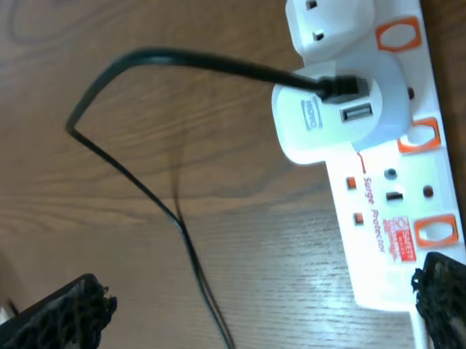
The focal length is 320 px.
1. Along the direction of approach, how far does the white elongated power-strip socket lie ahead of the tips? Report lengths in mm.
Roughly 91mm ahead of the tips.
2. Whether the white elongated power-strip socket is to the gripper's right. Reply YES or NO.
YES
